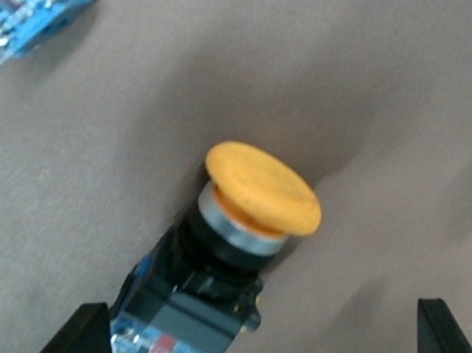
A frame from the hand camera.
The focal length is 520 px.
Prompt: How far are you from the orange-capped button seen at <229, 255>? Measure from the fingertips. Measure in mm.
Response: The distance from the fingertips to the orange-capped button seen at <229, 255> is 30 mm.

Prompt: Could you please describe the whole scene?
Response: A push button with a yellow-orange cap, a silver collar and a black body lies on a plain greyish surface. Part of a blue object shows in the top left corner, and dark gripper tips are visible at the lower left and lower right.

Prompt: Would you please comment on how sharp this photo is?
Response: The photo is somewhat soft and blurry, with little fine detail.

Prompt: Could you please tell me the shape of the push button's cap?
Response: Round, like a mushroom head

